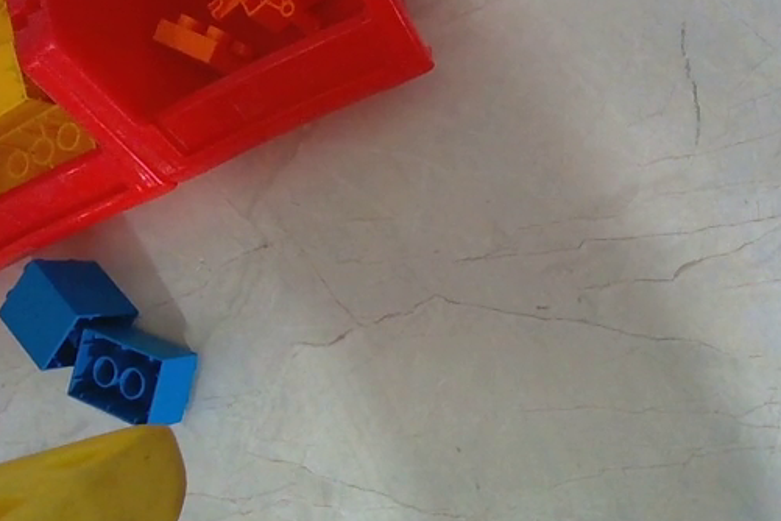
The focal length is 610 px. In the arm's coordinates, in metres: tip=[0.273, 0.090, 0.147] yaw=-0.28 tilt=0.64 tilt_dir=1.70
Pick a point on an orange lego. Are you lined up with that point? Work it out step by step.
Orange lego: at (189, 36)
Going straight down, the gripper lands at: (591, 364)
Gap right in the image: about -0.147 m
Gap up in the image: about 0.128 m
Image right, in the arm's axes = (cos(yaw), sin(yaw)) = (cos(-0.28), sin(-0.28)) = (0.961, -0.276)
Image up, in the arm's axes = (-sin(yaw), cos(yaw)) = (0.276, 0.961)
Move = gap right * image right + gap up * image up = -0.147 * (0.961, -0.276) + 0.128 * (0.276, 0.961) = (-0.106, 0.164) m
Target = tip + move = (0.273, 0.090) + (-0.106, 0.164) = (0.167, 0.254) m
Distance to move = sqrt((-0.106)^2 + 0.164^2) = 0.195 m
Lined up (within 0.02 m)? 0.195 >= 0.02, so no
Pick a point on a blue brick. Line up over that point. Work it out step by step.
Blue brick: at (64, 297)
Going straight down, the gripper lands at: (591, 364)
Gap right in the image: about -0.221 m
Gap up in the image: about 0.027 m
Image right, in the arm's axes = (cos(yaw), sin(yaw)) = (cos(-0.28), sin(-0.28)) = (0.961, -0.276)
Image up, in the arm's axes = (-sin(yaw), cos(yaw)) = (0.276, 0.961)
Move = gap right * image right + gap up * image up = -0.221 * (0.961, -0.276) + 0.027 * (0.276, 0.961) = (-0.205, 0.087) m
Target = tip + move = (0.273, 0.090) + (-0.205, 0.087) = (0.068, 0.177) m
Distance to move = sqrt((-0.205)^2 + 0.087^2) = 0.223 m
Lined up before moving (within 0.02 m)? 0.223 >= 0.02, so no
